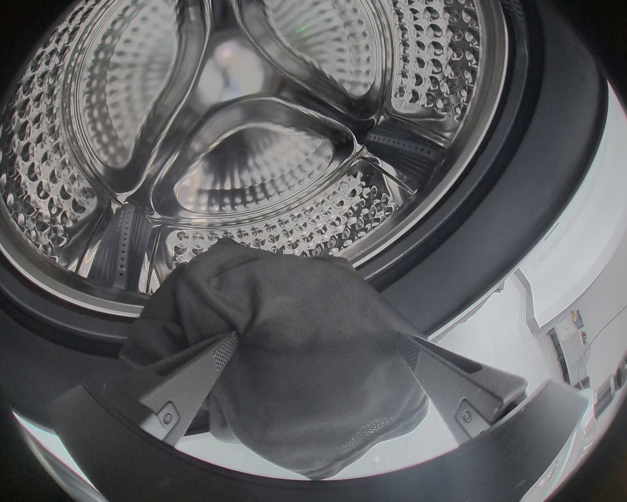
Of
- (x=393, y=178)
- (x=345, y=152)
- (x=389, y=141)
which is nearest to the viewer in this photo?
(x=389, y=141)

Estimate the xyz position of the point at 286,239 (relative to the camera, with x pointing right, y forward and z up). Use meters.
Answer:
(-0.047, 0.303, 0.021)

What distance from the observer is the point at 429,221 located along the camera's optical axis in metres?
0.116

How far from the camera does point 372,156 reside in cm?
28.1

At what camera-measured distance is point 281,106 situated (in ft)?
0.588

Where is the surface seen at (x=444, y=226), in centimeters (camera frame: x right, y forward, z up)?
(9.8, 10.7, 1.8)

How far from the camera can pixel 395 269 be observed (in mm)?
123

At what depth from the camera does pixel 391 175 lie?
254 millimetres

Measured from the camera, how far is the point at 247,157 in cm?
23.3

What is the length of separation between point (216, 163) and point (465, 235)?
30.5cm

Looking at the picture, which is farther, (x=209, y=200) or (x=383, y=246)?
(x=209, y=200)

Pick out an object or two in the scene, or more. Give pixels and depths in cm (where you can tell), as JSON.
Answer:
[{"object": "steel drum", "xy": [248, 151], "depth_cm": 22.5}, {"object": "bunched black garment", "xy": [307, 366]}]

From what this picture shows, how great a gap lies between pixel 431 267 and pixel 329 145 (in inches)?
10.69

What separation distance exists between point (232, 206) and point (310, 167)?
16.2 cm

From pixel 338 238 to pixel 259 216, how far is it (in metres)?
0.158

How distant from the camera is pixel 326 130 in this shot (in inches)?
9.73

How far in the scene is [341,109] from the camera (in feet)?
0.734

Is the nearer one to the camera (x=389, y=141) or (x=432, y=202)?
(x=432, y=202)
